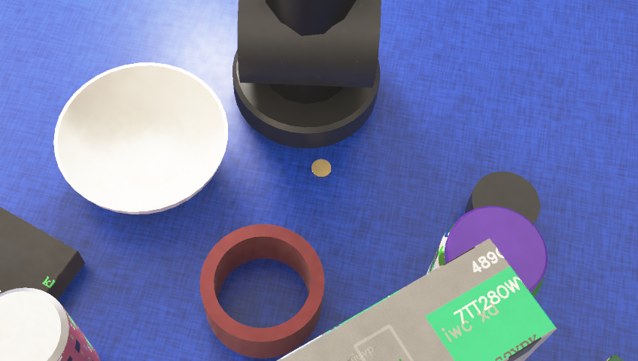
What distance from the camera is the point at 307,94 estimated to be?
2.360 ft

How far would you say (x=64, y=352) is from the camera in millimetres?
543

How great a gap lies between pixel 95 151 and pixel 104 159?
1.0cm

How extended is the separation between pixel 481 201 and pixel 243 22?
252 mm

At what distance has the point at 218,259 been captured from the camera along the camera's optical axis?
2.129 ft

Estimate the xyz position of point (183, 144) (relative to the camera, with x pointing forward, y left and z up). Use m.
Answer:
(0.744, 0.123, 0.032)

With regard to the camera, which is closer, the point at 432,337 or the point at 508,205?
the point at 432,337

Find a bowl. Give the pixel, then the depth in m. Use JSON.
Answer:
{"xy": [141, 138], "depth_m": 0.746}

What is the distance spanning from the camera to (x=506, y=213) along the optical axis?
60.5cm

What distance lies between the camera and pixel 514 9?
83.7 cm

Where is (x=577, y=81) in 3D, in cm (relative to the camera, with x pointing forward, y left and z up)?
(79.9, -25.2, 9.7)

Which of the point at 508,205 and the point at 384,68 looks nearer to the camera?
the point at 508,205

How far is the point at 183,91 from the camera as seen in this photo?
73.9cm

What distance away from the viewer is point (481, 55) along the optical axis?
809 millimetres

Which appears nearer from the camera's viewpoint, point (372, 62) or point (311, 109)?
point (372, 62)

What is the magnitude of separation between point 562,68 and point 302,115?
0.271 m

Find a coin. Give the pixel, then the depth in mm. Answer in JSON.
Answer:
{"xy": [321, 168], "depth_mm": 742}

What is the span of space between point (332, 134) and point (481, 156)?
0.465 feet

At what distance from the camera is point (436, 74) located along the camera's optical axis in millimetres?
796
